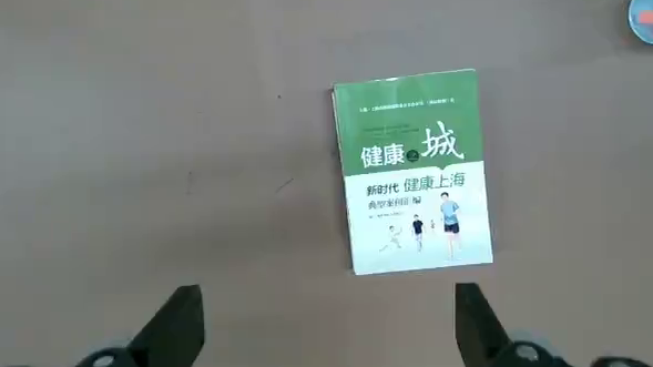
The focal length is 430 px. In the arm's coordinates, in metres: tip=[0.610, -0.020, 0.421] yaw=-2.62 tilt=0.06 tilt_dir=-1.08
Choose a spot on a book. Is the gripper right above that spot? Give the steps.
Book: at (410, 136)
Spot straight below the gripper: (349, 163)
Error right in the image ≈ 0.075 m
Error up in the image ≈ 0.032 m
Image right, in the arm's axes = (cos(yaw), sin(yaw)) = (cos(-2.62), sin(-2.62)) = (-0.867, -0.498)
Image up, in the arm's axes = (-sin(yaw), cos(yaw)) = (0.498, -0.867)
Move = error right · image right + error up · image up = 0.075 · (-0.867, -0.498) + 0.032 · (0.498, -0.867) = (-0.049, -0.065) m
Target = tip + move = (0.610, -0.020) + (-0.049, -0.065) = (0.561, -0.085) m
Distance to move = √((-0.049)² + (-0.065)²) = 0.081 m
Lined up (within 0.02 m)? 0.081 ≥ 0.02, so no
